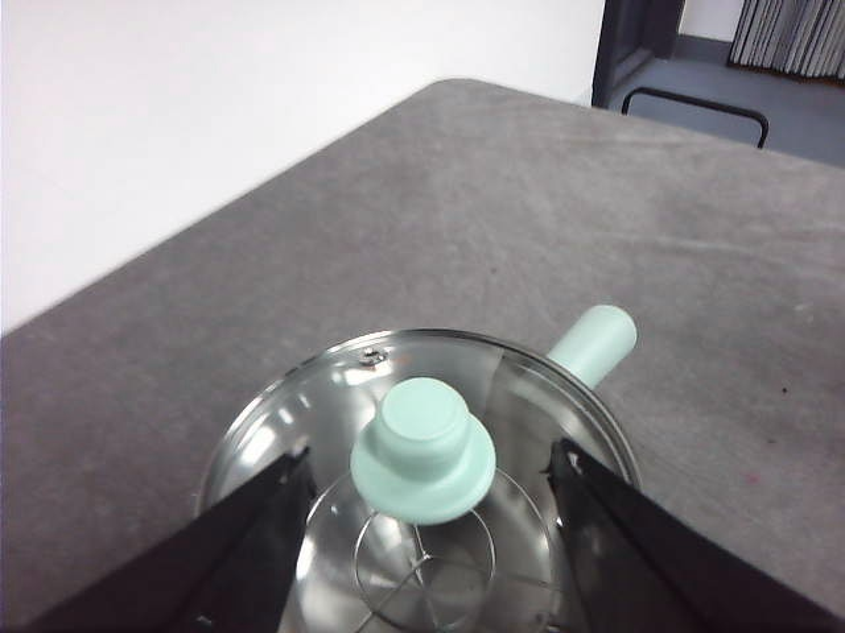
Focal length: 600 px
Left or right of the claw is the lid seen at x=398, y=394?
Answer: Left.
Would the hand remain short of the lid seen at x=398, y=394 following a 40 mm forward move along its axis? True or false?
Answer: True.
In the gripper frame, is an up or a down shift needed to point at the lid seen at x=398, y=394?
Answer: Down.
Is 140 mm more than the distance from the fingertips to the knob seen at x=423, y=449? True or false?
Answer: True.
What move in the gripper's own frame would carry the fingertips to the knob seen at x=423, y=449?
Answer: Left: 4 mm, down: 33 mm and forward: 56 mm.
